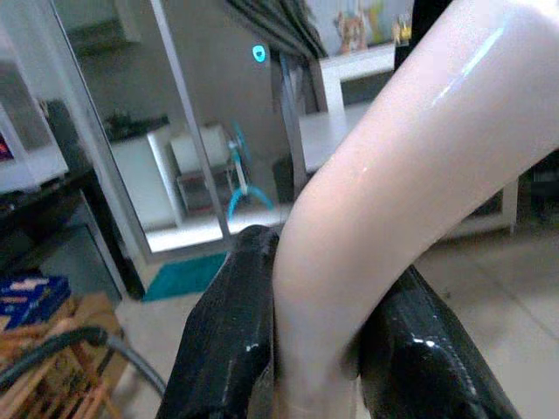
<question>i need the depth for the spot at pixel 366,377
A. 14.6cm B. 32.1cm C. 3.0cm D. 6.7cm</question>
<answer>D</answer>
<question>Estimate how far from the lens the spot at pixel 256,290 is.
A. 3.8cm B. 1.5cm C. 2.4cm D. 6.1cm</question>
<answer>D</answer>
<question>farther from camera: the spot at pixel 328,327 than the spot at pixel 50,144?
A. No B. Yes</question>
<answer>A</answer>
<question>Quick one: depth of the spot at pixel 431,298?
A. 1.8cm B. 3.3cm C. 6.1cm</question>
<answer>C</answer>
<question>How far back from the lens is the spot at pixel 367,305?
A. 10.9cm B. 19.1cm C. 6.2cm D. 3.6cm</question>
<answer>C</answer>
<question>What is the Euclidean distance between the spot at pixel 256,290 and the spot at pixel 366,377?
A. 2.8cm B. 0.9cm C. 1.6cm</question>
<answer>A</answer>
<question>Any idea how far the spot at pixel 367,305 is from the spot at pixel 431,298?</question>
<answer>1.1cm</answer>
